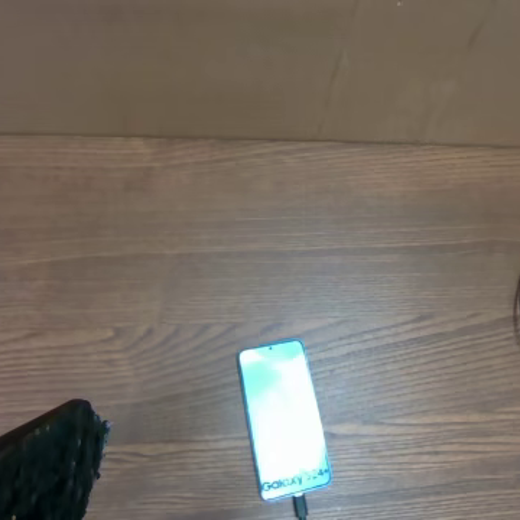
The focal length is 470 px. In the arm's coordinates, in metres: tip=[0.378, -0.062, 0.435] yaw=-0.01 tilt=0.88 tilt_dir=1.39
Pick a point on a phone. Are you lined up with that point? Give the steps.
Phone: pixel (280, 406)
Where the gripper would land if it went straight down: (241, 454)
Error right in the image ~ 0.038 m
Error up in the image ~ 0.049 m
Image right, in the arm's axes = (cos(yaw), sin(yaw)) = (cos(-0.01), sin(-0.01)) = (1.000, -0.010)
Image up, in the arm's axes = (-sin(yaw), cos(yaw)) = (0.010, 1.000)
Move = error right * image right + error up * image up = 0.038 * (1.000, -0.010) + 0.049 * (0.010, 1.000) = (0.038, 0.049) m
New position = tip + move = (0.378, -0.062) + (0.038, 0.049) = (0.416, -0.013) m
Length of the move = sqrt(0.038**2 + 0.049**2) = 0.062 m
Lined up (within 0.02 m)? 0.062 >= 0.02, so no
